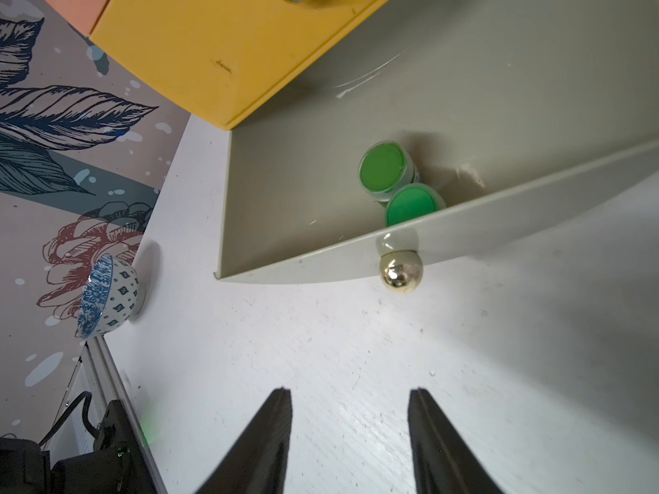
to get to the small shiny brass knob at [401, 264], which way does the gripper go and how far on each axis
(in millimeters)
Roughly 27 mm right, 16 mm up and 59 mm forward.
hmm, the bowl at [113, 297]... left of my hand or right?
My answer: left.
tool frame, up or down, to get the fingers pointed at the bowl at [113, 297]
In the end effector's frame, the vertical direction toward the bowl at [113, 297] is down.
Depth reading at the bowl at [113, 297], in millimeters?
The camera is 385 mm from the bowl at [113, 297].
